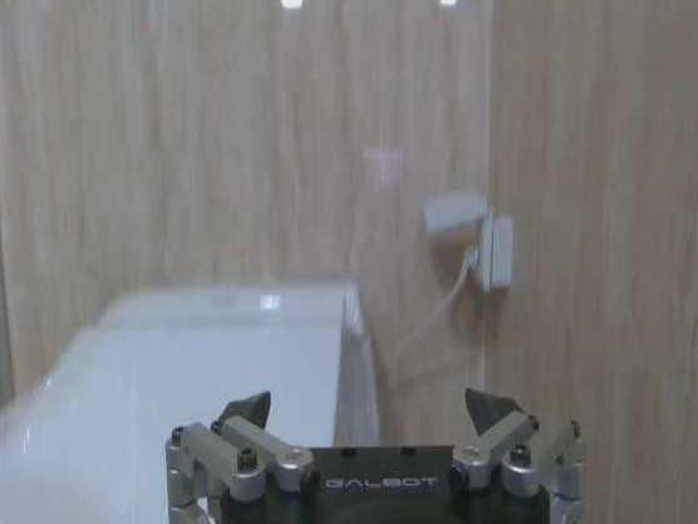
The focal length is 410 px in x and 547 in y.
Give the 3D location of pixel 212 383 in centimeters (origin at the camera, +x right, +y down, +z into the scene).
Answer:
(-16.5, 11.0, 48.8)

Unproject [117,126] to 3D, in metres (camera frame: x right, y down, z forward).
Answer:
(-0.493, -0.216, 0.871)

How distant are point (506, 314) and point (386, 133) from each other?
14.37 inches

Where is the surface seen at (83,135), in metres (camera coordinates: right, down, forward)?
(-0.567, -0.203, 0.872)

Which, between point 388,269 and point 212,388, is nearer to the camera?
point 212,388

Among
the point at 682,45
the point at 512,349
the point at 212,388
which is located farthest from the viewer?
the point at 512,349

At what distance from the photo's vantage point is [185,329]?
21.54 inches

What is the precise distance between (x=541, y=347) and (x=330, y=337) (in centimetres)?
36.2

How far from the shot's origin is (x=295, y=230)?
86.0cm

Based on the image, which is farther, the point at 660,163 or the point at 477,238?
the point at 477,238

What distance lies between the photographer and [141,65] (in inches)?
34.07

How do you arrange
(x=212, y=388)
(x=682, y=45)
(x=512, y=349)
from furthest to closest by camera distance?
1. (x=512, y=349)
2. (x=212, y=388)
3. (x=682, y=45)

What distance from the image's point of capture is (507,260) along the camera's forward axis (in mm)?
724

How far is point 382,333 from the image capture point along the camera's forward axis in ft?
2.776

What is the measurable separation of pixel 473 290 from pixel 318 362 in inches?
17.24

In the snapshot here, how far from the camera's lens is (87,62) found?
0.868m

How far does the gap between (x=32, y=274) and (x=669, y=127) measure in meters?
1.116

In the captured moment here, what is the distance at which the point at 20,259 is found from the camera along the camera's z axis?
0.876 m

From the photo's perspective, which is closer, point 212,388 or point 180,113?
point 212,388

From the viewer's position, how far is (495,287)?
802 mm

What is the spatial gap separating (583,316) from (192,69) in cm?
80.5

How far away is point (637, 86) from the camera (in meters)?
0.440

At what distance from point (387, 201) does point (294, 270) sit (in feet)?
0.733
